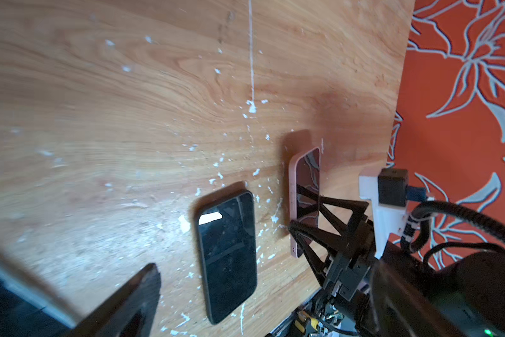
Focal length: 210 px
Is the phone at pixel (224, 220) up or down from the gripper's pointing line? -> down
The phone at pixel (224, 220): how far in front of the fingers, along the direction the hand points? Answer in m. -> 0.122
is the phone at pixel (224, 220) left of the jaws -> yes
